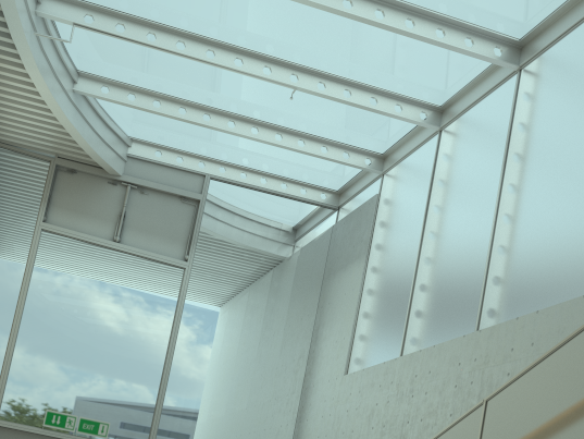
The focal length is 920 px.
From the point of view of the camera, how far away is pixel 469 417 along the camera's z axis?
14.5ft

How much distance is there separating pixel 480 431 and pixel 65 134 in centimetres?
878

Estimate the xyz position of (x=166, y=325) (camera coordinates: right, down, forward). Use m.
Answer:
(-1.69, 1.42, 12.62)

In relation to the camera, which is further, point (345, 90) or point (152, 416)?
point (152, 416)

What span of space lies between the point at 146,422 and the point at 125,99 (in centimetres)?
406

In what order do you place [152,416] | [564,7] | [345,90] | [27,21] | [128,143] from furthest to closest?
[128,143]
[152,416]
[345,90]
[27,21]
[564,7]

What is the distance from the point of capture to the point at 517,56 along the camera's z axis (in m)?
9.11

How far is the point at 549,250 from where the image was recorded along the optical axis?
7.44 metres

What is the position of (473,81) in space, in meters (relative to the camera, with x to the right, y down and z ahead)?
(1.87, -1.38, 9.93)

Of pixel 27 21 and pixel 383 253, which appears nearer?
pixel 27 21

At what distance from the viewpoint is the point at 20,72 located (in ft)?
34.4

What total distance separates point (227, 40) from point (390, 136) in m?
2.58

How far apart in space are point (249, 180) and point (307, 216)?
96 centimetres

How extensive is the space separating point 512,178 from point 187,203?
5.83 metres

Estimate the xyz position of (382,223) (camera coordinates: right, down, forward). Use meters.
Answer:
(1.12, 0.06, 11.71)

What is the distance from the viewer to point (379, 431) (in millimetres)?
9678

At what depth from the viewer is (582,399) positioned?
140 inches

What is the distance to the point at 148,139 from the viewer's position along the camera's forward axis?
43.0 feet

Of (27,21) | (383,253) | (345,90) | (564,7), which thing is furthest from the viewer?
(383,253)

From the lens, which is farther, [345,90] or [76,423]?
[76,423]

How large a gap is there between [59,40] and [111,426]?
4950 millimetres

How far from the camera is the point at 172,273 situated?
12845mm

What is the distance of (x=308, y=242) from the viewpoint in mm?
13556
